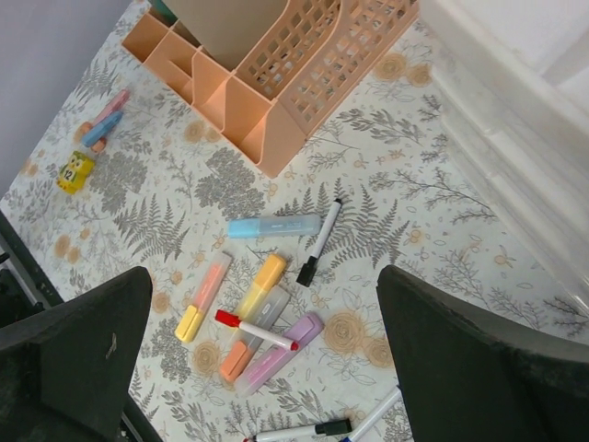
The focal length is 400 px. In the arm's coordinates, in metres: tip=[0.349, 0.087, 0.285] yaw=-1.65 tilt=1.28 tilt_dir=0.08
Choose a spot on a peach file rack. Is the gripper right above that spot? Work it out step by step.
Peach file rack: pixel (331, 51)
Where the gripper would land: (403, 336)
Gap right in the image ≈ -0.024 m
Gap up in the image ≈ 0.296 m
Image right, in the arm's axes = (cos(yaw), sin(yaw)) = (cos(-1.65), sin(-1.65)) = (-0.079, -0.997)
Image up, in the arm's axes = (-sin(yaw), cos(yaw)) = (0.997, -0.079)
Move = gap right * image right + gap up * image up = -0.024 * (-0.079, -0.997) + 0.296 * (0.997, -0.079) = (0.297, 0.001) m
Goal = tip + move = (0.349, 0.087) + (0.297, 0.001) = (0.646, 0.088) m
Length of the move = sqrt(0.297^2 + 0.001^2) = 0.297 m
Lined up (within 0.02 m)? 0.297 >= 0.02, so no
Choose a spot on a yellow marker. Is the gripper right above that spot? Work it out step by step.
Yellow marker: pixel (274, 266)
Where the gripper would land: (403, 336)
Gap right in the image ≈ -0.127 m
Gap up in the image ≈ 0.080 m
Image right, in the arm's axes = (cos(yaw), sin(yaw)) = (cos(-1.65), sin(-1.65)) = (-0.079, -0.997)
Image up, in the arm's axes = (-sin(yaw), cos(yaw)) = (0.997, -0.079)
Move = gap right * image right + gap up * image up = -0.127 * (-0.079, -0.997) + 0.080 * (0.997, -0.079) = (0.090, 0.120) m
Goal = tip + move = (0.349, 0.087) + (0.090, 0.120) = (0.439, 0.207) m
Length of the move = sqrt(0.090^2 + 0.120^2) = 0.150 m
Lined up (within 0.02 m)? 0.150 >= 0.02, so no
